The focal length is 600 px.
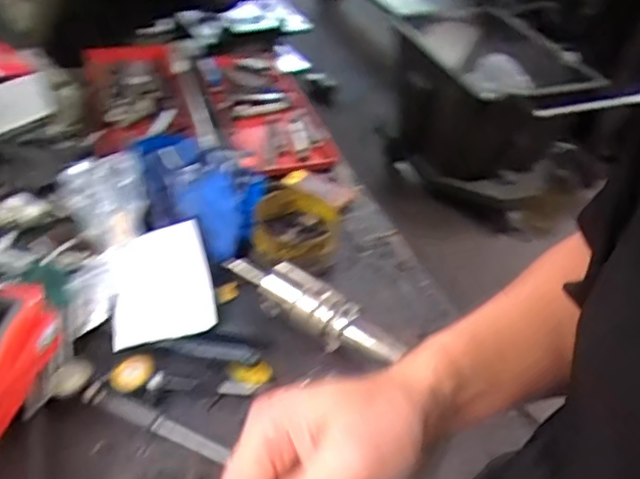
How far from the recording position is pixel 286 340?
0.668m

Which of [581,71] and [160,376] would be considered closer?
[160,376]

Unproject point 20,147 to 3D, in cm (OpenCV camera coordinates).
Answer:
(-43.8, -13.4, 87.9)

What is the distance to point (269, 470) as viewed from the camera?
0.279 meters

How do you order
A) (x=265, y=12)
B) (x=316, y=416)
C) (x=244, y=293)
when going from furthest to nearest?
(x=265, y=12), (x=244, y=293), (x=316, y=416)

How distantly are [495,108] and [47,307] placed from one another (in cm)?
156.5

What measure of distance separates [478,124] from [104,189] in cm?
142.1

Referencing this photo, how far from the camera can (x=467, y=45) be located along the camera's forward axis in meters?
2.002

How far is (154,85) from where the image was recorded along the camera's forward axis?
40.37 inches

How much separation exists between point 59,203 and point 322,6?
205.7cm

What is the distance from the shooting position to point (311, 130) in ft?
3.178

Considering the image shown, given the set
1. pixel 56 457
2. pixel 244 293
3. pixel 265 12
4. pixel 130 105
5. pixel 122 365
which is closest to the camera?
pixel 56 457

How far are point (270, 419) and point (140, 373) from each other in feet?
1.210

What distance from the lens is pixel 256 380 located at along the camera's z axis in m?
0.638

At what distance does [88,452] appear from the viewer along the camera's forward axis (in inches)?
22.29

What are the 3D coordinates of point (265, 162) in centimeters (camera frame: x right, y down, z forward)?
(-8.1, -11.4, 88.4)

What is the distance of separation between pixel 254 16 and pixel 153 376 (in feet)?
5.566

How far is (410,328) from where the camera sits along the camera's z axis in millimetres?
723

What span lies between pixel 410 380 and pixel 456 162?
166.7 centimetres

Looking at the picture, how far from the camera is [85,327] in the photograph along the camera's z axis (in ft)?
2.267

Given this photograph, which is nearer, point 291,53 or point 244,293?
point 244,293

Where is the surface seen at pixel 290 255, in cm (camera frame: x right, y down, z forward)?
(-3.6, 1.9, 73.0)

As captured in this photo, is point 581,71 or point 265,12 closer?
point 581,71
